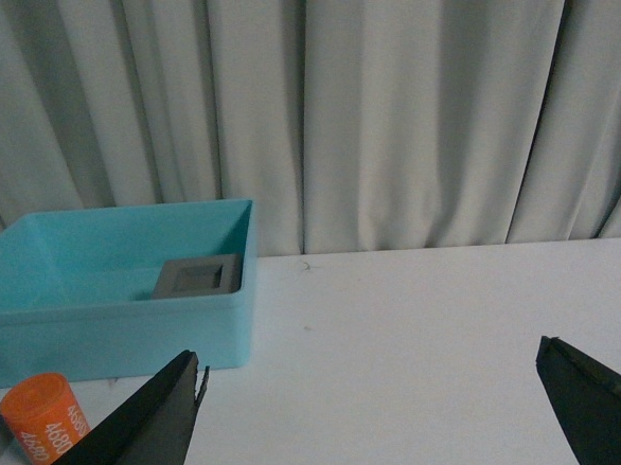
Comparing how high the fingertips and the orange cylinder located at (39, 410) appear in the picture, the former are higher.
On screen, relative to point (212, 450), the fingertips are higher.
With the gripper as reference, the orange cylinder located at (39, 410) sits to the left.
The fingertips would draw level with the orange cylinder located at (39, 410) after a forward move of 0.144 m.
